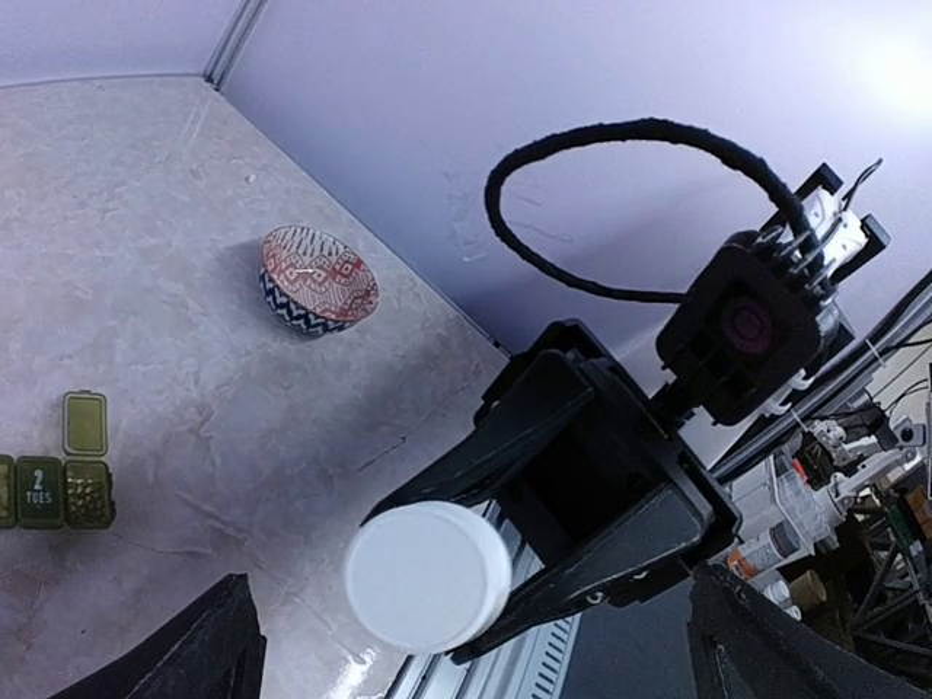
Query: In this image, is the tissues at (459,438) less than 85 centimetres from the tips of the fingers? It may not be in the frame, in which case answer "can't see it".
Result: can't see it
Query: Please estimate the fingertips' distance from the patterned bowl. Round it. Spell it out. It may not be in the frame, in which case answer "can't see it".
Result: Forty-four centimetres.
